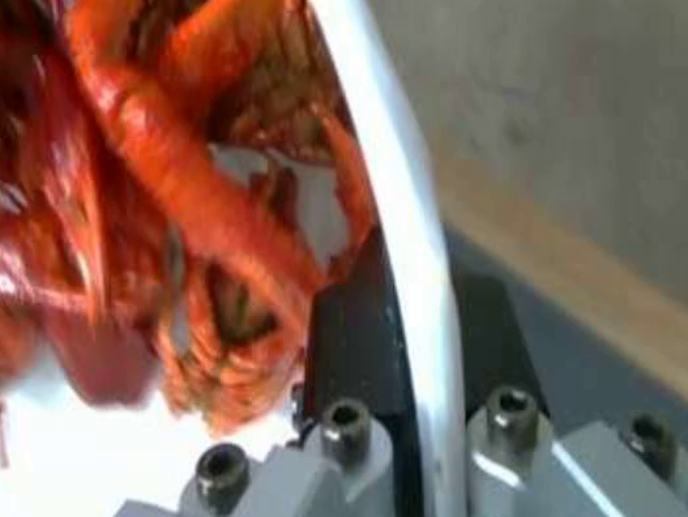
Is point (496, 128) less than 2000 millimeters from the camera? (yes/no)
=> Yes
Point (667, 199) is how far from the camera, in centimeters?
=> 95.1
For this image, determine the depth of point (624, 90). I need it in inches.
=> 36.6
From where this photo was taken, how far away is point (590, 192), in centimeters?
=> 100.2
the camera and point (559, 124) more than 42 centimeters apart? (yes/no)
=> Yes
